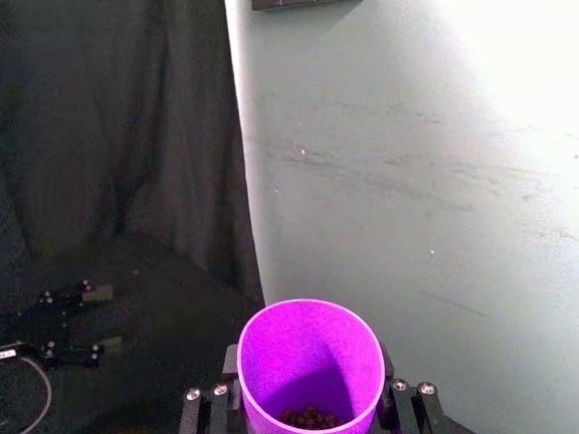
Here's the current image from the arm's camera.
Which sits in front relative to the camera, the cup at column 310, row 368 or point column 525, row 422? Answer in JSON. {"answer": "cup at column 310, row 368"}
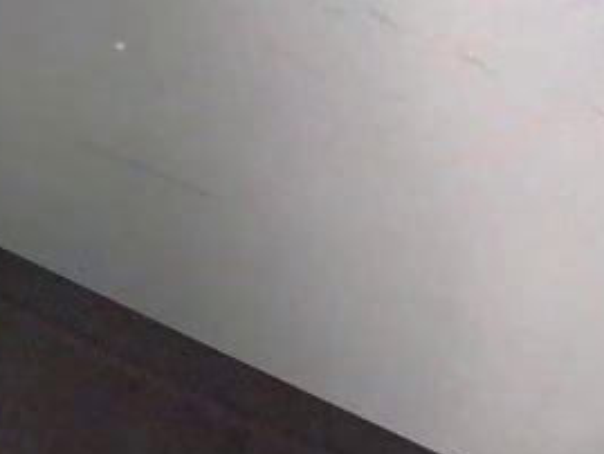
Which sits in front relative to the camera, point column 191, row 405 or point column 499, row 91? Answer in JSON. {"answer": "point column 191, row 405"}
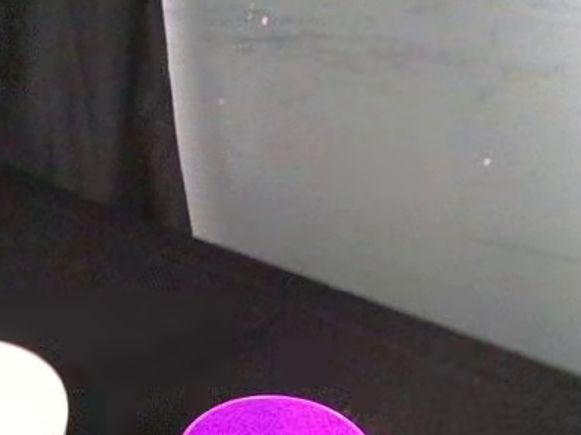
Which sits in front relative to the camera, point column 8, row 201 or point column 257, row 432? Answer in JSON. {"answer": "point column 257, row 432"}
